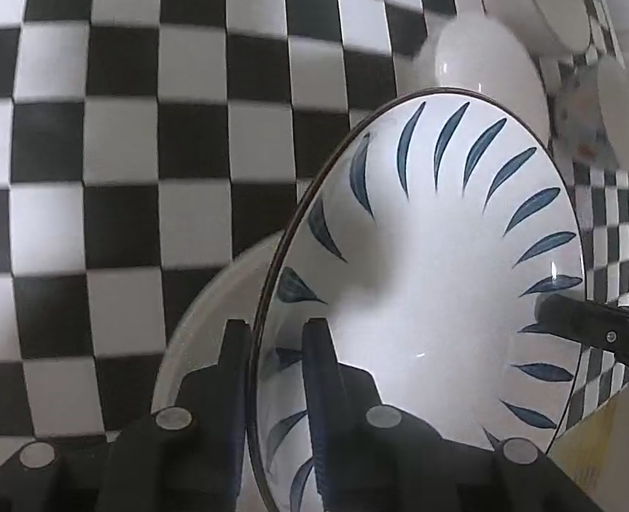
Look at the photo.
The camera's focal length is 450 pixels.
Give a pixel on a patterned bowl, and its distance along the optical axis in cm. Answer 'absent' if you can't see it.
(598, 113), 34cm
does the point at (322, 413) sit closer to the lens than the point at (84, 246) does
Yes
